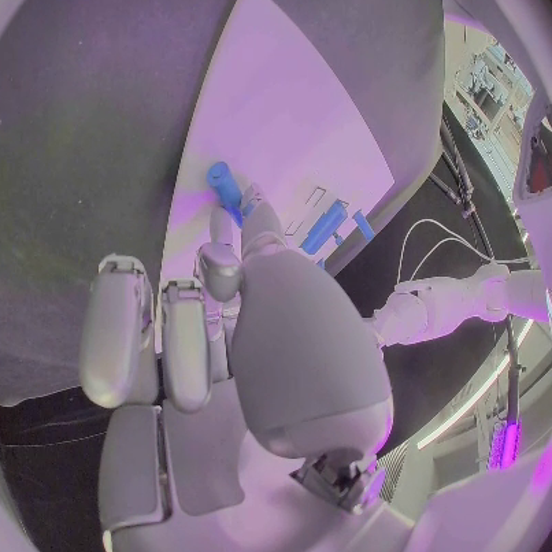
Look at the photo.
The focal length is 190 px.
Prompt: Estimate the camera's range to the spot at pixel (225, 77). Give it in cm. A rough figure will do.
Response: 6

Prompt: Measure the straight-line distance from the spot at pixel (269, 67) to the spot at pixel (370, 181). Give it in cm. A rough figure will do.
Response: 23

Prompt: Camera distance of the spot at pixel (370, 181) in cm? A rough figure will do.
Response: 24

